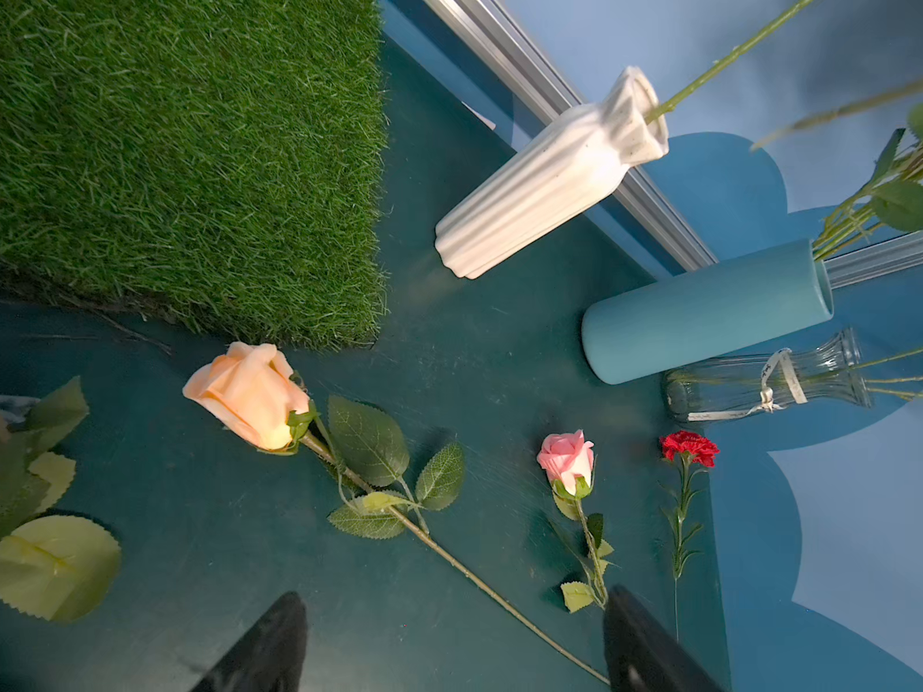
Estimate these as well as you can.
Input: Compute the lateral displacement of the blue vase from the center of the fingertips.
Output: 24 centimeters right
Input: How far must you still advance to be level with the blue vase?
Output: 28 centimeters
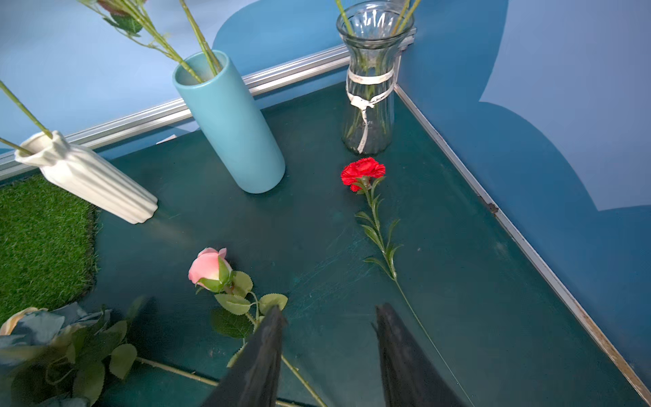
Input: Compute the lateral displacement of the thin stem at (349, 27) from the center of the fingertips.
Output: 3 centimeters right
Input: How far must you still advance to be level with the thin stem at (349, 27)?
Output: 28 centimeters
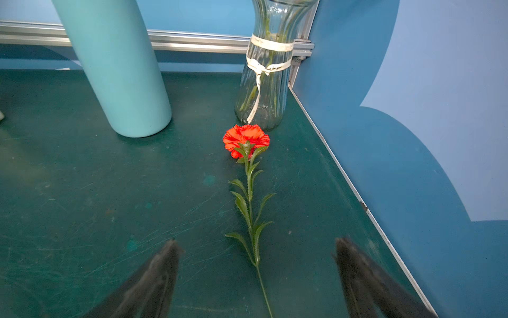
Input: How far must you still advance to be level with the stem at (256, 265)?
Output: 7 centimeters
